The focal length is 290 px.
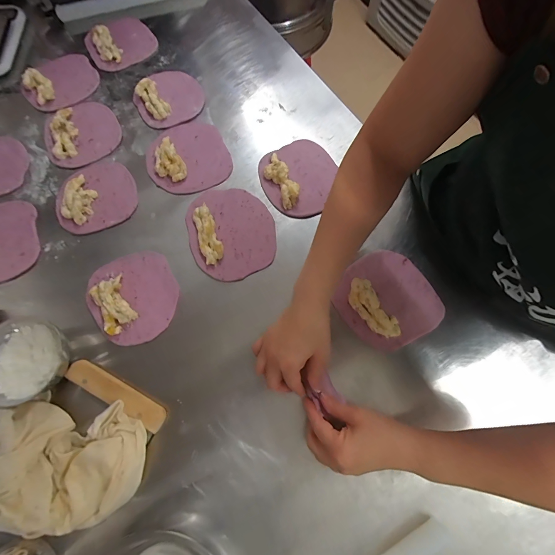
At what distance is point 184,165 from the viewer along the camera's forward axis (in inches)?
19.93

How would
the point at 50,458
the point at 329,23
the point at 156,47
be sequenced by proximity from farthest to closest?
the point at 329,23
the point at 156,47
the point at 50,458

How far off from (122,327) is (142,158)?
1.014 feet

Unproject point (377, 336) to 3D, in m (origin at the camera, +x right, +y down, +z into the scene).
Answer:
(0.147, 0.087, 0.433)

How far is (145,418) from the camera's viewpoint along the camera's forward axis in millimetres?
385

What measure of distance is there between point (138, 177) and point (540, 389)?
2.798 ft

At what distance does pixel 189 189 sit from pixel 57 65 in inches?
15.72

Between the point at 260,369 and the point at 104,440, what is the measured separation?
199 mm

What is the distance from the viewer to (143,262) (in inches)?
18.39

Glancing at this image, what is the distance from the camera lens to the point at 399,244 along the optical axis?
0.482m

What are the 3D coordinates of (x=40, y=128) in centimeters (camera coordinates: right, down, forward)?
(-43.5, -27.5, 54.3)

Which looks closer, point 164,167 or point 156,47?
point 164,167

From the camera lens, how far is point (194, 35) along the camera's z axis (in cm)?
66.2

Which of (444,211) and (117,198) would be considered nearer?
(444,211)

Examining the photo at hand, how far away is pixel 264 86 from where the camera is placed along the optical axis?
23.25 inches

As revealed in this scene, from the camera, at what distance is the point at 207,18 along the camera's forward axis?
0.672 metres

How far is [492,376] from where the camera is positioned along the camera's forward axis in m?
0.613

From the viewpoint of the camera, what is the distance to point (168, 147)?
51.0cm

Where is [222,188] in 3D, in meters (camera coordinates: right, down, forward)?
(-0.095, -0.156, 0.515)

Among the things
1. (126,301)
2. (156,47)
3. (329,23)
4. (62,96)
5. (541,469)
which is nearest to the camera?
(541,469)

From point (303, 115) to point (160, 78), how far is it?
28.9 cm

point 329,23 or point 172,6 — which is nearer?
point 172,6

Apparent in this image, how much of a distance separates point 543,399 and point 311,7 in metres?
1.205
